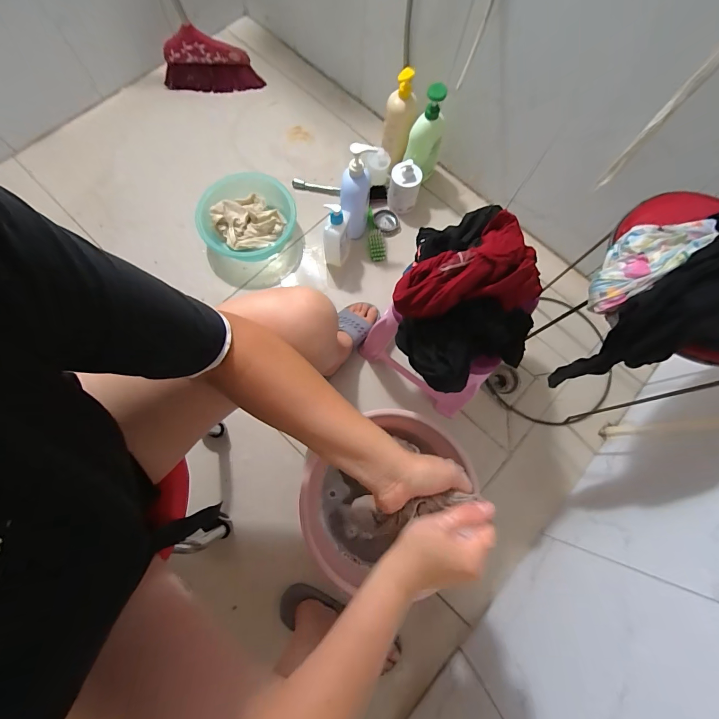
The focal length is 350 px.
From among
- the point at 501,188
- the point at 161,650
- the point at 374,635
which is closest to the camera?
the point at 374,635

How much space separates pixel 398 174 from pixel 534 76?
360 mm

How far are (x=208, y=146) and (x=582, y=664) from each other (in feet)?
5.216

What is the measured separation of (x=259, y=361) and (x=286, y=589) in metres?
0.684

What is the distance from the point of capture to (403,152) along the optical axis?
1043 mm

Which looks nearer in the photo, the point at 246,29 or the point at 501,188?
the point at 501,188

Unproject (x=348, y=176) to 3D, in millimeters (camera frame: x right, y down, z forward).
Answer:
(-27, -446, 852)

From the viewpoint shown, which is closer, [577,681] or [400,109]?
[577,681]

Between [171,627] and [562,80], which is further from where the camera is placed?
[562,80]

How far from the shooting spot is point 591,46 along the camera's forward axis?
2.263 feet

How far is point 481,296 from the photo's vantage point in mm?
498

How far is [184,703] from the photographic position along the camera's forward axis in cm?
34.3

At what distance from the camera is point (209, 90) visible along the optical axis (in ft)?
3.855

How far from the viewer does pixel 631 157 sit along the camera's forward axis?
696 mm

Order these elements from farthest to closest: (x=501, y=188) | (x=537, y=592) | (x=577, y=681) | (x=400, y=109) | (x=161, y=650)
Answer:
(x=501, y=188)
(x=400, y=109)
(x=537, y=592)
(x=577, y=681)
(x=161, y=650)

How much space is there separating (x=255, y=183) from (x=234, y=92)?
47.9 cm

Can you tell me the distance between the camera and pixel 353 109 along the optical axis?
115.6 cm

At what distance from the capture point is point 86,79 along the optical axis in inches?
43.58

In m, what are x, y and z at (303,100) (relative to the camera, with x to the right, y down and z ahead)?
(-0.190, -0.889, 1.197)

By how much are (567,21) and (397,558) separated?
0.989 metres

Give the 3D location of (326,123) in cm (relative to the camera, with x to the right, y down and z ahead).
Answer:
(-10.9, -78.5, 116.0)

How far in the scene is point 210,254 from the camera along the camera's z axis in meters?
1.020

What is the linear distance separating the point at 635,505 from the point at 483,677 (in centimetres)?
43.1
